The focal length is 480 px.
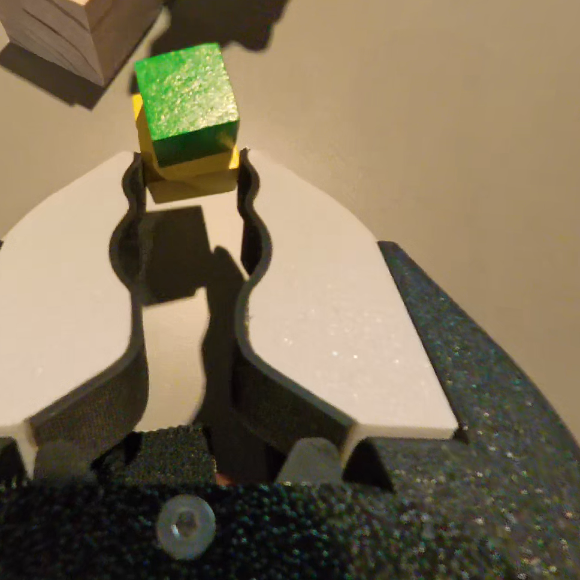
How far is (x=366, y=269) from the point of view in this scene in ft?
0.31

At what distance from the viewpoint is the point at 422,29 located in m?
0.23

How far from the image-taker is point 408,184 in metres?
0.21

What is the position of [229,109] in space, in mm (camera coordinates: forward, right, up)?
(99, -13, 40)

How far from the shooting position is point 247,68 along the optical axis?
0.664ft

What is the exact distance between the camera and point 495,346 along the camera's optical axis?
8.6cm

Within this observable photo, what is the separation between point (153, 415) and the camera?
0.17 metres

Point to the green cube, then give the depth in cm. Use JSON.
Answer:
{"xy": [186, 107], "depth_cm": 9.7}

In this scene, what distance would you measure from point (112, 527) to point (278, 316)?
0.131ft

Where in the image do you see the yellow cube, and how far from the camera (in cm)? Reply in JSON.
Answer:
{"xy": [192, 175], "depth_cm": 11.8}

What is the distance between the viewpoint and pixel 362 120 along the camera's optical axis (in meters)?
0.21

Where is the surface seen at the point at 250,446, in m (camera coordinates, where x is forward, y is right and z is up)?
(0.177, -0.016, -0.050)

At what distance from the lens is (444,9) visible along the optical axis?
231 mm
